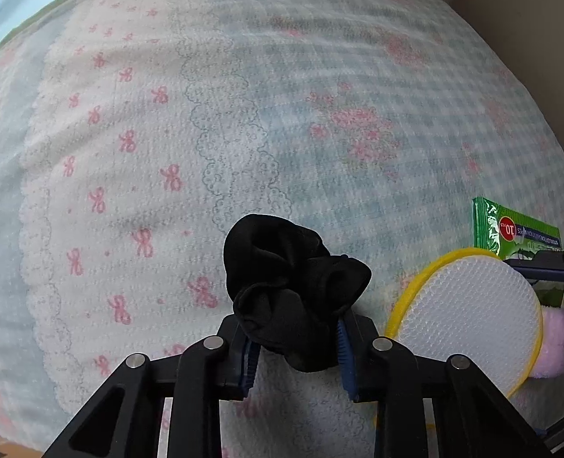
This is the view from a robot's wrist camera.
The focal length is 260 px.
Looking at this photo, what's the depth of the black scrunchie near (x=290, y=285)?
Approx. 9.5 centimetres.
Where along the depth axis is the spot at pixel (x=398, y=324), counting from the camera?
Approx. 11.5 centimetres.
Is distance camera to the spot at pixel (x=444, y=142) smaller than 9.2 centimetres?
No.
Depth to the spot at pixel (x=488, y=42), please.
Approx. 27.3 centimetres.
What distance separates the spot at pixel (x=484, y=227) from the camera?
Approx. 14.1 centimetres.
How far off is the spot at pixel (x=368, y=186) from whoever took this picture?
Approx. 13.7 centimetres.
